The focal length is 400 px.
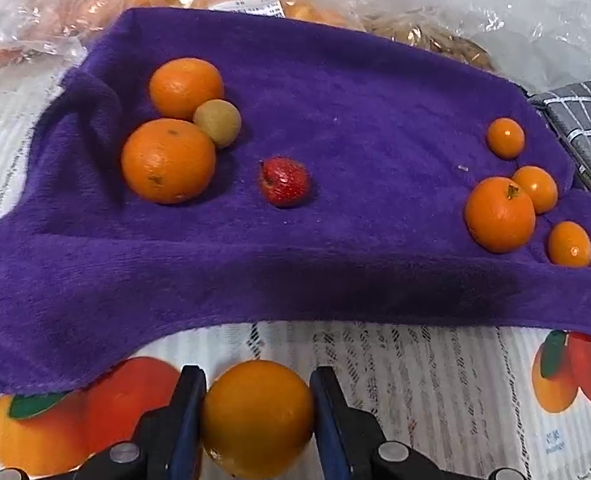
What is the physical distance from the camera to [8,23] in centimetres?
19.9

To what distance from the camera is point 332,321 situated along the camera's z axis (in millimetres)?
161

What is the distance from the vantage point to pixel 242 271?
0.129 metres

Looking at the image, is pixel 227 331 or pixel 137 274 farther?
pixel 227 331

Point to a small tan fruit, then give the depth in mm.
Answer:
(218, 122), 187 mm

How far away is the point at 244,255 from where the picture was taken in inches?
4.99

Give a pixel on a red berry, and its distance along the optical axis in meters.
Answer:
(284,182), 0.174 meters

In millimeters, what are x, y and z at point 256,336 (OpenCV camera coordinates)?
(-15, 37, 149)

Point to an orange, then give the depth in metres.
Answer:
[257, 426], 0.093 metres

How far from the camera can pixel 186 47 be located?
9.47 inches

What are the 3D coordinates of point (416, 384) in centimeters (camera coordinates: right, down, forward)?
(5.2, 5.9, 15.4)

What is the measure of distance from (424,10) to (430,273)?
0.935 feet

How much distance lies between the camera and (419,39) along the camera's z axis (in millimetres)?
316

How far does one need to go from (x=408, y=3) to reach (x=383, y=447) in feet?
1.172

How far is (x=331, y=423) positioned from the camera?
8.7 cm

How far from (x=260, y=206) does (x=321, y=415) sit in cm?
10.9

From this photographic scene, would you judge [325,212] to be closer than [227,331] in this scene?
No

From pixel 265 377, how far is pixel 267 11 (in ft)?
0.916

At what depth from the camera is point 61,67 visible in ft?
0.737

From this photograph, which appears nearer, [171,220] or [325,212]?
[171,220]

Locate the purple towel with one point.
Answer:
[328, 243]
